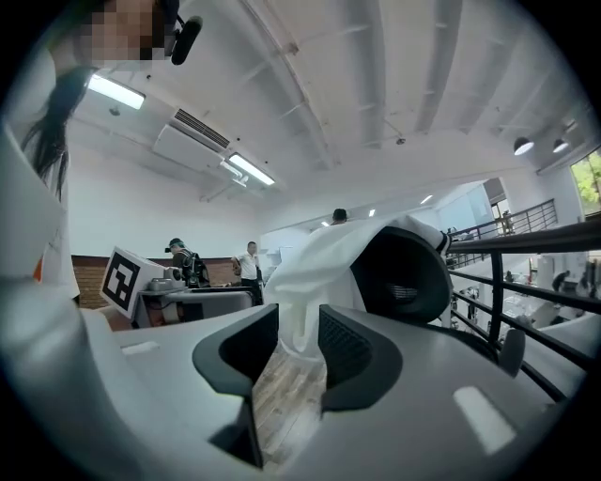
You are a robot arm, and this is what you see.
Operator: Estimate how far from the lens the garment at pixel (323, 259) is. In centimetres, please. Leave out the unit.
Robot: 20.2
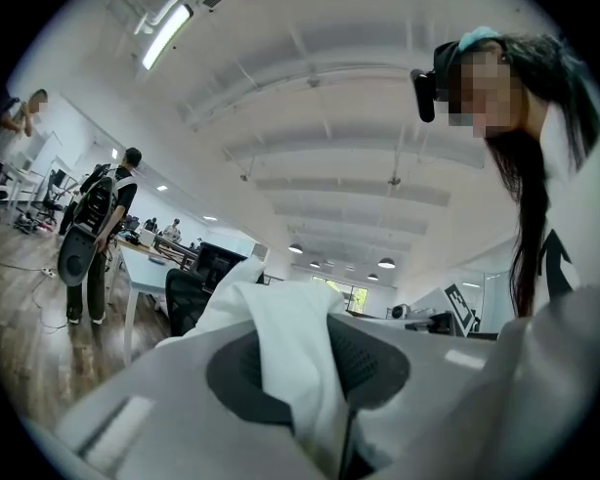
Operator: Estimate how far from the lens point (422, 163) is. In centimetres, please. Leave out the unit.
Robot: 208.0
